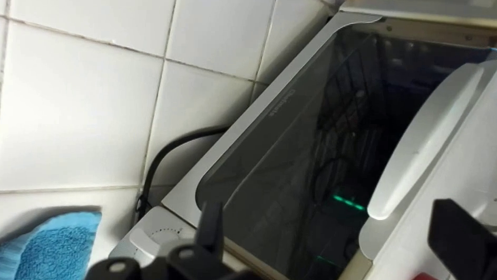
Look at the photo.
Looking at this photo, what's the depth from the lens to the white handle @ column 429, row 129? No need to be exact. approximately 25cm
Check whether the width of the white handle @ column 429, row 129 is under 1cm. no
